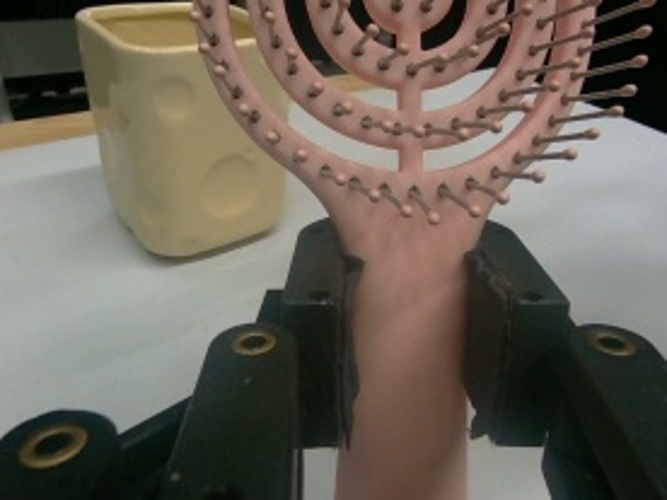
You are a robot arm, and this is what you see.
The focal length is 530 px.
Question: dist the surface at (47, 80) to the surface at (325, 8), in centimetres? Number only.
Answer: 176.4

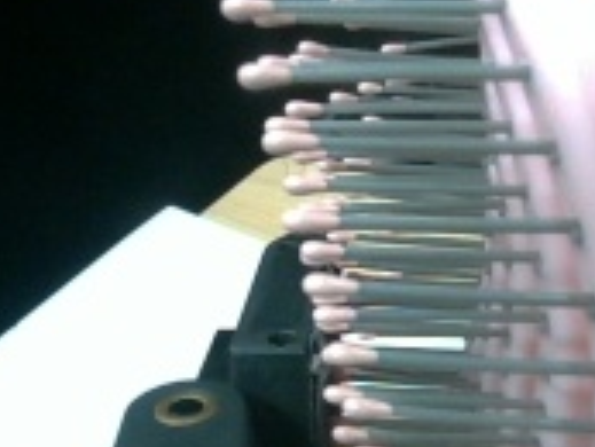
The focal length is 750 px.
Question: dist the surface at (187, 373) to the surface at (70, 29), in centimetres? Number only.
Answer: 79.9

